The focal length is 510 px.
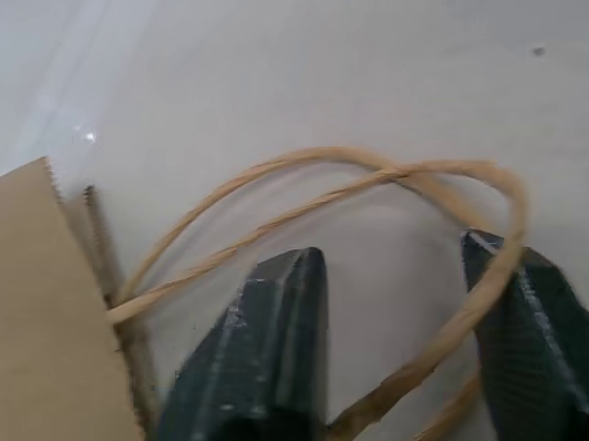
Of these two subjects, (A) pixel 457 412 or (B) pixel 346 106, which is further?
(B) pixel 346 106

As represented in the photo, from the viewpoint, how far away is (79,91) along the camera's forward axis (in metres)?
0.215

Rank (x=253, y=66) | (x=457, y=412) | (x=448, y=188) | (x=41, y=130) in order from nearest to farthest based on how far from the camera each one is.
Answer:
(x=457, y=412), (x=448, y=188), (x=253, y=66), (x=41, y=130)

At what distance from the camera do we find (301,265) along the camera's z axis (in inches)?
3.26

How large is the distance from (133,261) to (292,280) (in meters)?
0.073

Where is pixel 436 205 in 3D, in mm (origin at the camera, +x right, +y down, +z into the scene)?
(31, -3, 111)

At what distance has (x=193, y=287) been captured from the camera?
0.416 ft

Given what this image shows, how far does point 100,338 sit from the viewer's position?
0.124m

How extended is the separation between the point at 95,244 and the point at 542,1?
137 mm

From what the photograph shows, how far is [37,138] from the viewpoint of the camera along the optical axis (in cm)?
21.5

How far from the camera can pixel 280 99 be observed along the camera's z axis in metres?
0.144

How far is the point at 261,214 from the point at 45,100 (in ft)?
0.481

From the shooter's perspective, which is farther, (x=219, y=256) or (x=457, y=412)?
(x=219, y=256)

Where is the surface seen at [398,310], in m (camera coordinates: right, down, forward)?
(0.021, 0.018, 0.102)

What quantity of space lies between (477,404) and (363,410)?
0.024 m

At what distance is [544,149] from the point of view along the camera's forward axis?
0.106 metres

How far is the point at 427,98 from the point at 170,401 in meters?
0.094

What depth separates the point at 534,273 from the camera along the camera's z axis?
74 mm

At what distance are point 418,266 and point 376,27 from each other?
7.5cm

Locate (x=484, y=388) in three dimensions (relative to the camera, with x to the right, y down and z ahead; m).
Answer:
(0.030, 0.027, 0.080)

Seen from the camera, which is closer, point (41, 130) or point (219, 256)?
point (219, 256)

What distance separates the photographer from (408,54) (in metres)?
0.136

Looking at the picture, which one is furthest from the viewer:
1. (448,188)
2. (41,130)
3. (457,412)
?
(41,130)
